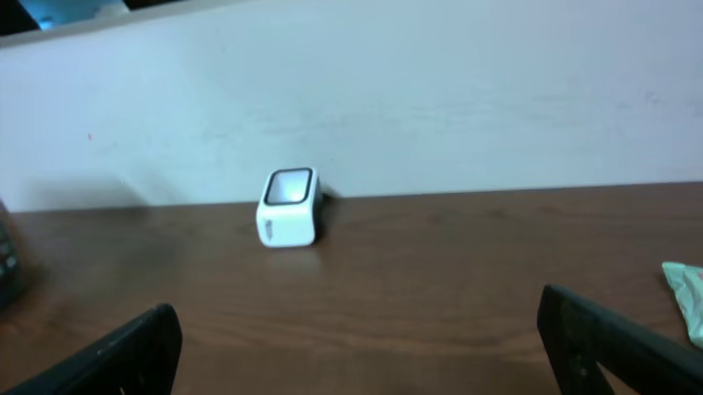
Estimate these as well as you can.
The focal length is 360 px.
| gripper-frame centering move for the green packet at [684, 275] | 32.5 centimeters to the right, then 14.2 centimeters down |
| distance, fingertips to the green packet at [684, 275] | 41.2 centimeters |
